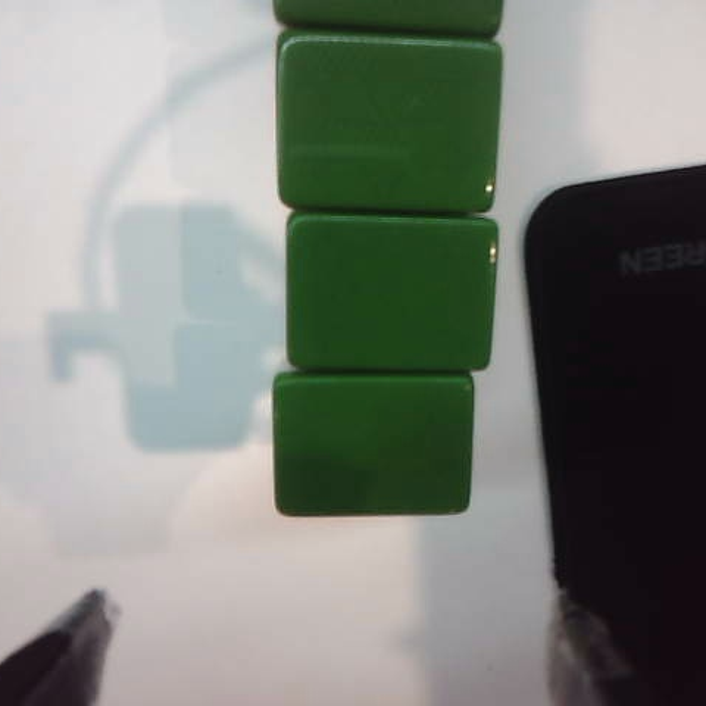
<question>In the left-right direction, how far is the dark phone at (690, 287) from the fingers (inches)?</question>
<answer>right by 3.5</answer>
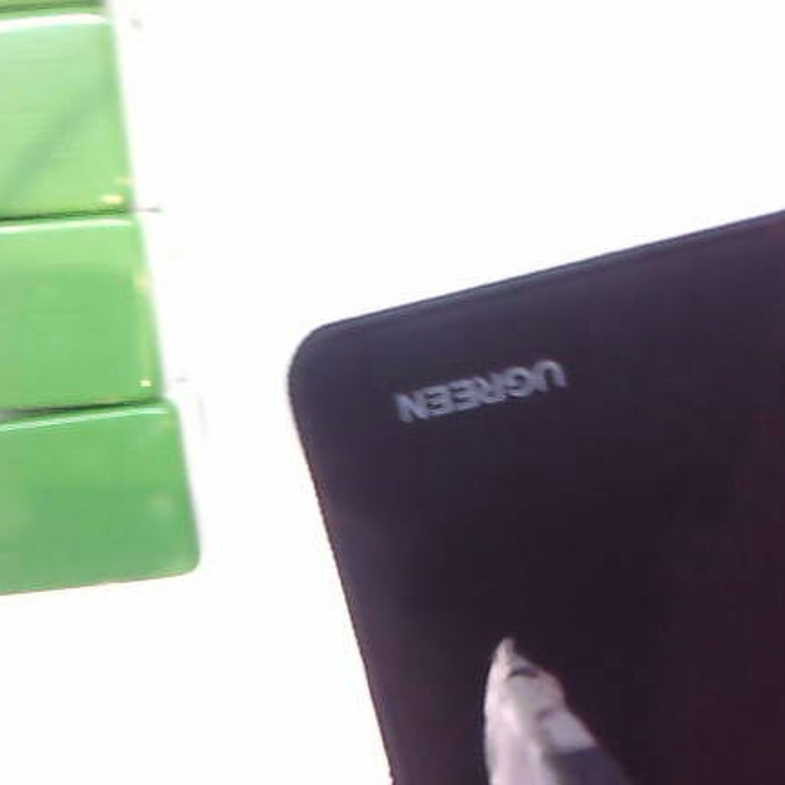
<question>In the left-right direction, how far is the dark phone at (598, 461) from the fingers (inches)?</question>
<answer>right by 2.9</answer>
